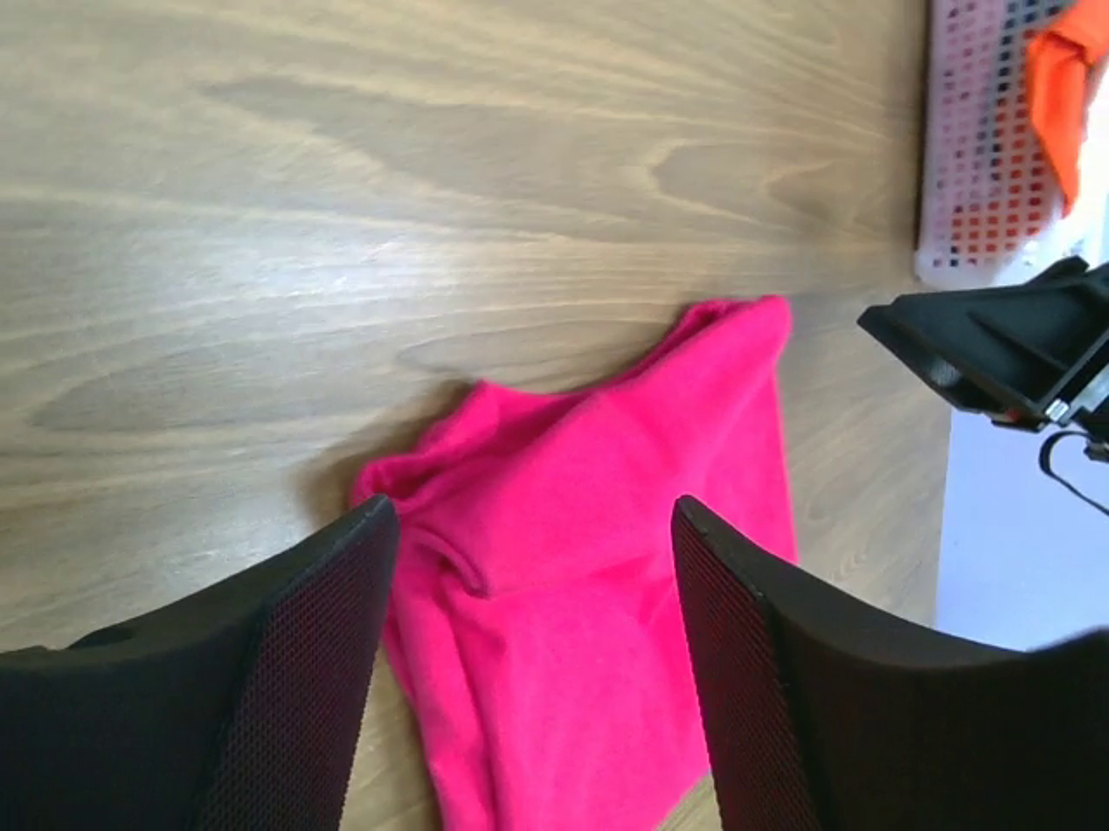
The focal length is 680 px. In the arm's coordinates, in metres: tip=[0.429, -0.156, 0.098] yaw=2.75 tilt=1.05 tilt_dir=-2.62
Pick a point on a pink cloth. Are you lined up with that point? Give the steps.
Pink cloth: at (538, 636)
Where the gripper would land, going straight down: (336, 463)
Gap right in the picture ≈ 0.061 m
Gap up in the picture ≈ -0.067 m
Picture right, in the arm's axes = (cos(yaw), sin(yaw)) = (cos(2.75), sin(2.75)) = (-0.924, 0.382)
Picture up, in the arm's axes = (-sin(yaw), cos(yaw)) = (-0.382, -0.924)
Move = gap right · picture right + gap up · picture up = 0.061 · (-0.924, 0.382) + (-0.067) · (-0.382, -0.924) = (-0.031, 0.085) m
New position = tip + move = (0.429, -0.156) + (-0.031, 0.085) = (0.398, -0.071) m
Distance to move = √((-0.031)² + 0.085²) = 0.090 m
Lined up (within 0.02 m)? 0.090 ≥ 0.02, so no
